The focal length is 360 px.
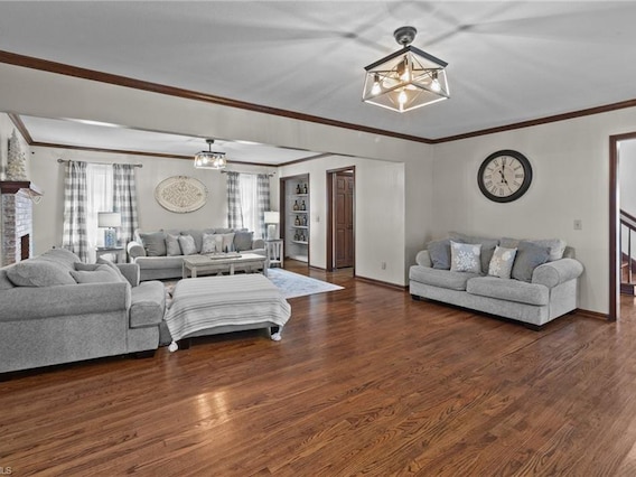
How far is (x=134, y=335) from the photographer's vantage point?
10.1 ft

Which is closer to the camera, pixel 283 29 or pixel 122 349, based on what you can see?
pixel 283 29

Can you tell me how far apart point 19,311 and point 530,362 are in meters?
4.04

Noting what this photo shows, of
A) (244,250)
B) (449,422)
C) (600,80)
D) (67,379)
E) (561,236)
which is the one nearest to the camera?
(449,422)

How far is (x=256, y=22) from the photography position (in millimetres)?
2306

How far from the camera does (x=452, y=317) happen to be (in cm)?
426

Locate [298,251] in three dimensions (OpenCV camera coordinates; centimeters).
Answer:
(-51, 34, 935)

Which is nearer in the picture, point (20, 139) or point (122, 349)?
point (122, 349)

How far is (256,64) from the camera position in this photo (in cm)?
294

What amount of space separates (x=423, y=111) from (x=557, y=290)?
252 cm

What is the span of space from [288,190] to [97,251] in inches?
178

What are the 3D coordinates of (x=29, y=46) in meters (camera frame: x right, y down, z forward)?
(-2.11, -1.40, 2.64)

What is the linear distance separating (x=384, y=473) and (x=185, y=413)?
127cm

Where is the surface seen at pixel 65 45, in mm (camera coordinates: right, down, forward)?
(-1832, -1403, 2623)

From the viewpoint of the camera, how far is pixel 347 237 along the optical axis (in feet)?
26.2

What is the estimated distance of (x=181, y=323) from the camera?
129 inches

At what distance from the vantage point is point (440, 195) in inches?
233

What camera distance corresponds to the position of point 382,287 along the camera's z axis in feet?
19.7

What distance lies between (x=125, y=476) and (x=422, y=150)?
553 centimetres

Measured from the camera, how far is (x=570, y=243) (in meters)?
4.40

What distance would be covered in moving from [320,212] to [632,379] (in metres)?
5.82

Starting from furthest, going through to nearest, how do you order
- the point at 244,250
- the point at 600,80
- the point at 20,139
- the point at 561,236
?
the point at 244,250
the point at 20,139
the point at 561,236
the point at 600,80

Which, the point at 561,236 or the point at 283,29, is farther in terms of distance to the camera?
the point at 561,236
